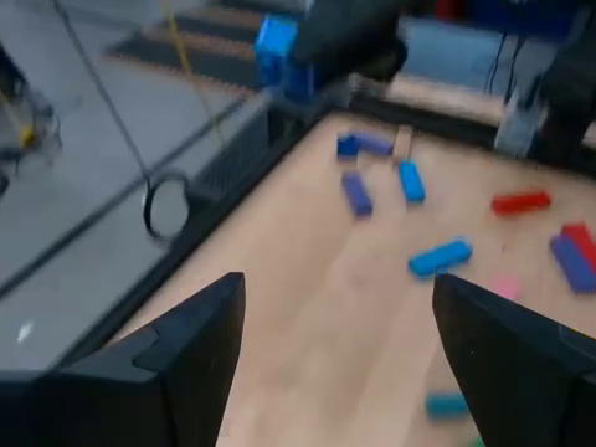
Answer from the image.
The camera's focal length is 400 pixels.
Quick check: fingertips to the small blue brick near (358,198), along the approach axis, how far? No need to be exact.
About 43 cm
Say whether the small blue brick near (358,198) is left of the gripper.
No
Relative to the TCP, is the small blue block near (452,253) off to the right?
Yes
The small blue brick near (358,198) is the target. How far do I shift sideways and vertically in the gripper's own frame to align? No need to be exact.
6 cm to the right; 9 cm down
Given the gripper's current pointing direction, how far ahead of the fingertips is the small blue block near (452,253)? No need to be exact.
About 34 cm
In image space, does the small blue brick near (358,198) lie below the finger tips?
No
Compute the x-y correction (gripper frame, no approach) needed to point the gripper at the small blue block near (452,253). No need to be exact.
16 cm to the right; 13 cm down
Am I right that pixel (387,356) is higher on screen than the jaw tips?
No
